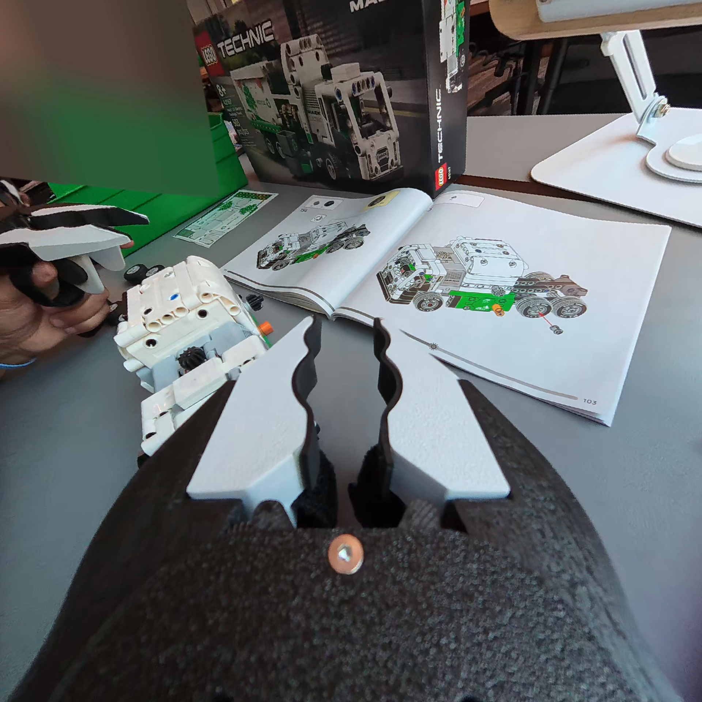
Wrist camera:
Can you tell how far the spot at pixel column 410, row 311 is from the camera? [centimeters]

About 21.8 centimeters.

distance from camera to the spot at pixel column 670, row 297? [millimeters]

181 millimeters from the camera.

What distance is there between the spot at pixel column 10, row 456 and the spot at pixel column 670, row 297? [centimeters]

Somewhere around 51.4 centimeters.

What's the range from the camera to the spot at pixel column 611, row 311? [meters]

Roughly 0.185 meters.

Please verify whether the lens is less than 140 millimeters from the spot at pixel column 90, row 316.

no

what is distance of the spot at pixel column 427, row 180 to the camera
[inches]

That's 12.3 inches.

